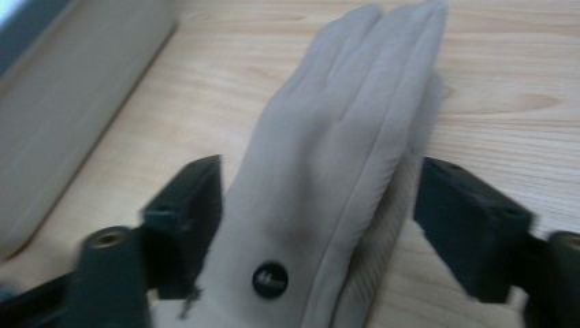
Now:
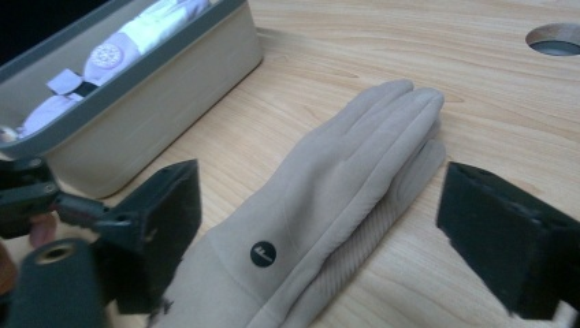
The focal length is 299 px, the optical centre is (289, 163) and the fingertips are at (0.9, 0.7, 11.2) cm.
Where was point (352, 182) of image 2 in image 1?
[358, 147]
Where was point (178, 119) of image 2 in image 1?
[87, 122]
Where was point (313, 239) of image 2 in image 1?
[328, 236]
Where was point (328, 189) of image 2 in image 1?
[328, 164]
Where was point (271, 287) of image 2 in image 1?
[294, 320]
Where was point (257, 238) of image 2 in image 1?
[256, 260]
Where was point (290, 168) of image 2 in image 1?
[266, 149]
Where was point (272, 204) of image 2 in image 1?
[260, 205]
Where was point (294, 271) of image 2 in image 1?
[315, 287]
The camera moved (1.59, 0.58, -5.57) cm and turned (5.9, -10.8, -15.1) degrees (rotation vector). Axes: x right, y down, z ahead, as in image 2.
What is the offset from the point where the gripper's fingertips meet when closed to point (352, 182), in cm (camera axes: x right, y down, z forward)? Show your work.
In image 1: (358, 147)
Lens distortion: small
With the camera's turn undone = (358, 147) rotated by (-5.9, 10.8, 15.1) degrees = (418, 205)
Shift in x = 418 − 352 = 66 px
Pixels from centre = 418 − 289 = 129 px
Depth = (focal length × move right − pixels from centre × move ahead) ÷ shift = (299 × 1.59 − 129 × (-5.57)) ÷ 66 = (475.41 − (-718.53)) ÷ 66 = 1193.94 ÷ 66 = 18.1 cm
Right of the camera = (x − centre x) × depth ÷ focal length = (352 − 289) × 18.1 ÷ 299 = 3.8 cm
Down from the camera = (y − centre y) × depth ÷ focal length = (182 − 163) × 18.1 ÷ 299 = 1.2 cm
Offset = (right, down, depth) − fingertips = (3.8, 1.2, 18.1) − (0.9, 0.7, 11.2) = (2.9, 0.5, 6.9) cm
Between the fingers? no
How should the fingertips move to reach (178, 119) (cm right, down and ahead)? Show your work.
In image 1: (87, 122)
Lens distortion: small
With the camera's turn undone = (87, 122) rotated by (-5.9, 10.8, 15.1) degrees = (174, 117)
Shift in x = 174 − 178 = -4 px, too small to triangulate
Estimated depth ≈ 29.8 cm
Right of the camera = (x − centre x) × depth ÷ focal length = (178 − 289) × 29.8 ÷ 299 = -11.1 cm
Down from the camera = (y − centre y) × depth ÷ focal length = (119 − 163) × 29.8 ÷ 299 = -4.4 cm
Offset = (right, down, depth) − fingertips = (-11.1, -4.4, 29.8) − (0.9, 0.7, 11.2) = (-12.0, -5.1, 18.6) cm
Between the fingers? no
